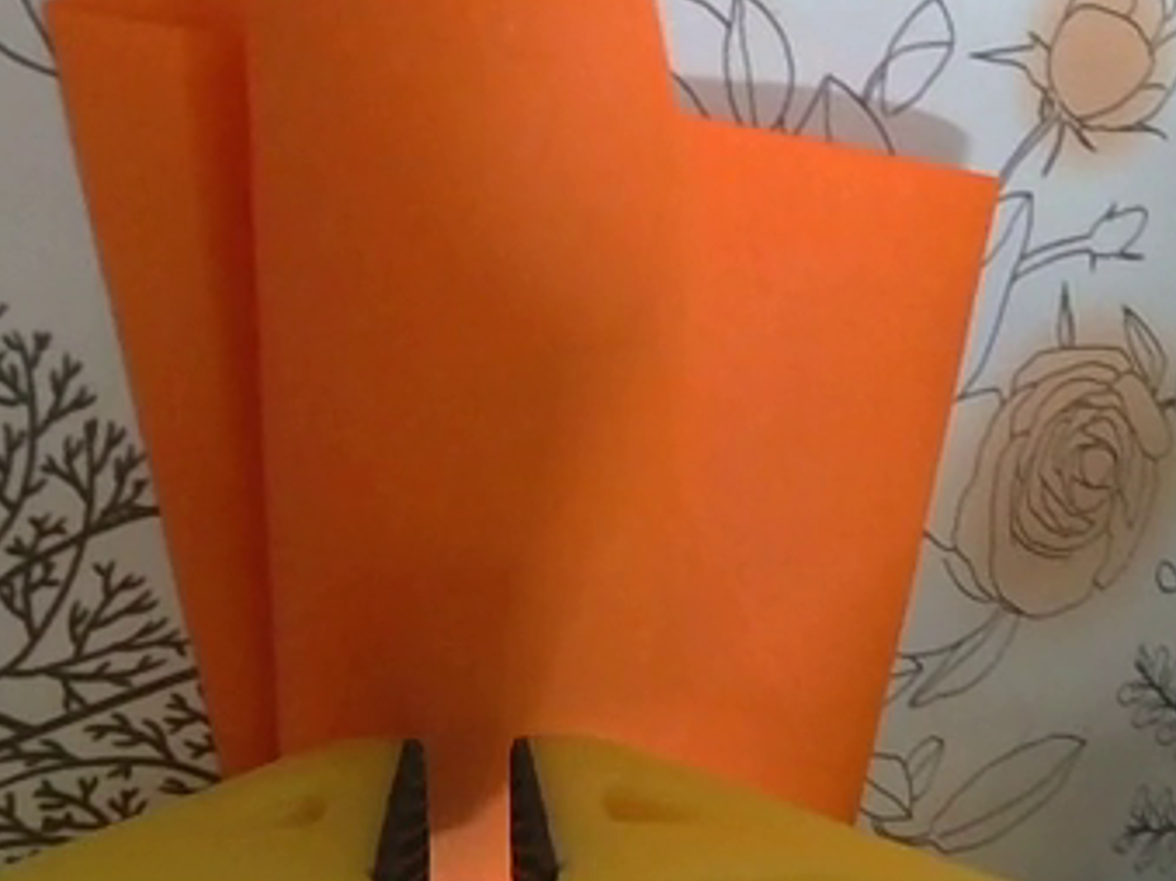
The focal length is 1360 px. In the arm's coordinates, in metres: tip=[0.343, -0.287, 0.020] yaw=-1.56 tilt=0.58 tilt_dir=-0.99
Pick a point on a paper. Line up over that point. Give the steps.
Paper: pixel (570, 404)
Going straight down, the gripper lands at: (468, 791)
Gap right in the picture ≈ 0.006 m
Gap up in the picture ≈ 0.027 m
Picture right, in the arm's axes = (cos(yaw), sin(yaw)) = (cos(-1.56), sin(-1.56)) = (0.011, -1.000)
Picture up, in the arm's axes = (-sin(yaw), cos(yaw)) = (1.000, 0.011)
Move = gap right × picture right + gap up × picture up = 0.006 × (0.011, -1.000) + 0.027 × (1.000, 0.011) = (0.027, -0.006) m
New position = tip + move = (0.343, -0.287) + (0.027, -0.006) = (0.370, -0.293) m
Length of the move = √(0.027² + (-0.006)²) = 0.028 m
Lined up before moving (within 0.02 m)? 0.028 ≥ 0.02, so no
